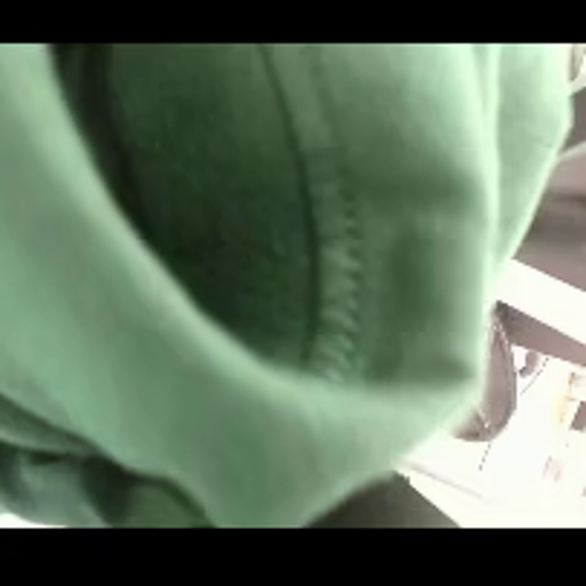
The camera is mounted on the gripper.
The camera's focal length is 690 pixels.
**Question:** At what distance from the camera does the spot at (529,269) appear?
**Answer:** Somewhere near 44.6 cm.

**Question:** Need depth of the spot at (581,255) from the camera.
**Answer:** 46.6 cm from the camera.

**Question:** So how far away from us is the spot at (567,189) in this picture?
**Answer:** It's 48.3 cm away.

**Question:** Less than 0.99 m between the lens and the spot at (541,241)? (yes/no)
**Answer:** yes

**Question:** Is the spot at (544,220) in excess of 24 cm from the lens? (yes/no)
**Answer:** yes

